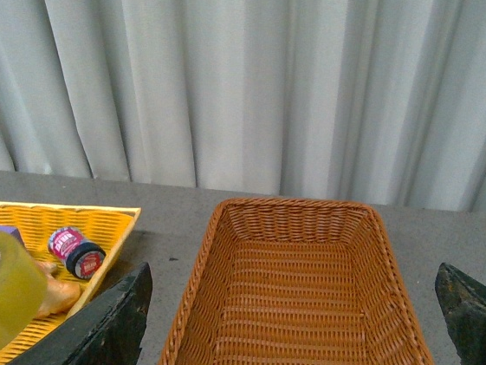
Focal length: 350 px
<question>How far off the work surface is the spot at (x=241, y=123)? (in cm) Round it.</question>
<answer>14cm</answer>
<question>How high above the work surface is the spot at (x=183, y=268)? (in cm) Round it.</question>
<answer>0cm</answer>
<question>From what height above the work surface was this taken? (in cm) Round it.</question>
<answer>35cm</answer>
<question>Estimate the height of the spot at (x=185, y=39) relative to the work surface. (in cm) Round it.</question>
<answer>28cm</answer>
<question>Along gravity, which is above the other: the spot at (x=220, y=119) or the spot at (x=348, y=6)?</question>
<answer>the spot at (x=348, y=6)</answer>
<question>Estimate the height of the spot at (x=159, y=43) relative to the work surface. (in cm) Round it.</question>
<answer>28cm</answer>
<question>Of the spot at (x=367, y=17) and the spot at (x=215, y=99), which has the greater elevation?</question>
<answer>the spot at (x=367, y=17)</answer>
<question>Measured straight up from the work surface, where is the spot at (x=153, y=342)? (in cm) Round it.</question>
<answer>0cm</answer>
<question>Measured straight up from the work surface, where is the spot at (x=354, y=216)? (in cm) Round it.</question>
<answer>5cm</answer>
